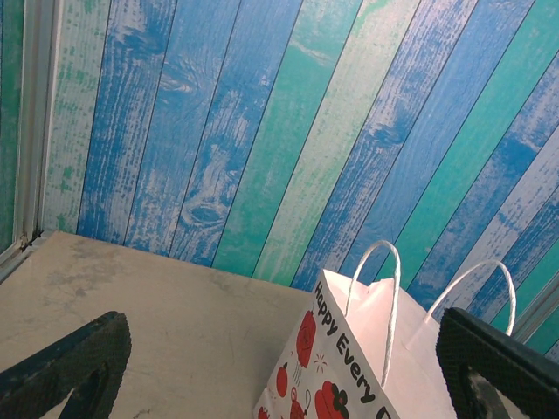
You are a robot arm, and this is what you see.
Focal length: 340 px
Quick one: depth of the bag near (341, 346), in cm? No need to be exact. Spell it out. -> thirty-one centimetres
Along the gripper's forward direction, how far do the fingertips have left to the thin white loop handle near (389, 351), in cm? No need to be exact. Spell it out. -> eleven centimetres
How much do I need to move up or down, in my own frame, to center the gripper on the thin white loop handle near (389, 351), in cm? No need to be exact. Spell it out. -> down: fourteen centimetres
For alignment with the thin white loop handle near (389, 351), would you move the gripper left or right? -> right
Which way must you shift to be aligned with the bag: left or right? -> right
